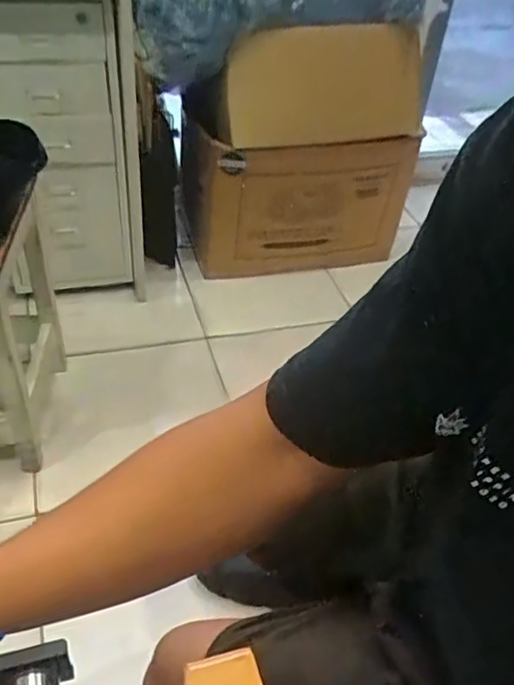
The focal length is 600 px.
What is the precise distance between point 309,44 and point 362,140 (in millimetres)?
294

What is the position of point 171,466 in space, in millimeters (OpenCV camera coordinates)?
(-50, 73, 352)

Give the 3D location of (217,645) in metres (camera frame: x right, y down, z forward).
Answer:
(-0.033, 0.250, 0.488)

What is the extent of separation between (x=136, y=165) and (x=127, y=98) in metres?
0.23

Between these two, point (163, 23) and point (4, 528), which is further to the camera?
point (163, 23)

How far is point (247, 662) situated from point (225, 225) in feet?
4.09

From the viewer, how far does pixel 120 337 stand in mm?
1415

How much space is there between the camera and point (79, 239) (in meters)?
1.47

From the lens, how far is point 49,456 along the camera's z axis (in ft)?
3.84

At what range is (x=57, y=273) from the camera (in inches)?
58.97

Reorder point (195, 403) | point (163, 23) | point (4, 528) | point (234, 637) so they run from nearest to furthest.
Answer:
point (234, 637), point (4, 528), point (163, 23), point (195, 403)

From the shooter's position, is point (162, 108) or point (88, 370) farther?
point (162, 108)

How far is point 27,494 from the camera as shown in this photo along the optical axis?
1.10 metres

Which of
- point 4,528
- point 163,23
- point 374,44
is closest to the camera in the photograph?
point 4,528

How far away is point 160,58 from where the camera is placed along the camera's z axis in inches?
50.20

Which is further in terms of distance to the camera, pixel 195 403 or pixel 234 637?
pixel 195 403

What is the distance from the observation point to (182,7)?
124.8cm

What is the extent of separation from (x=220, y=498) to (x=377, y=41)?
1309mm

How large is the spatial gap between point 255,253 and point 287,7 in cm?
56.9

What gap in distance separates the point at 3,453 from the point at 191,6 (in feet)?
3.24

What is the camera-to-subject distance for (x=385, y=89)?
1460 mm

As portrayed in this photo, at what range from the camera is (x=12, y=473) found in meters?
1.12

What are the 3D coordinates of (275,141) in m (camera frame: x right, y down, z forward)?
(0.043, -0.459, 1.380)
